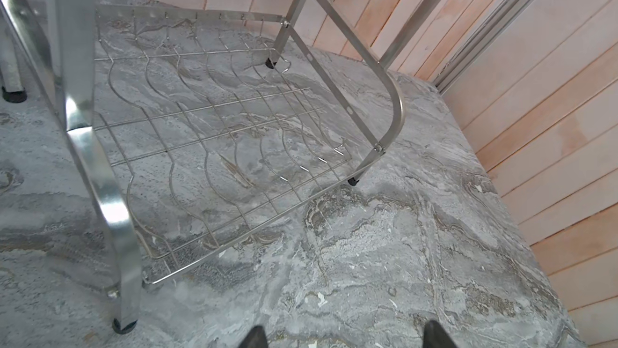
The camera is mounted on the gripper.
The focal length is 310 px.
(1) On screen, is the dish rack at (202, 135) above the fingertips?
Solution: yes
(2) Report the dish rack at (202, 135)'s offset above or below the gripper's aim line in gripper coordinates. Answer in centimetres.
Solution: down by 6
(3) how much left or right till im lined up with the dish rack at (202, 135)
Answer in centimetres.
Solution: left by 17
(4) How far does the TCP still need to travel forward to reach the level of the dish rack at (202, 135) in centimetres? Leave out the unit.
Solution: 28
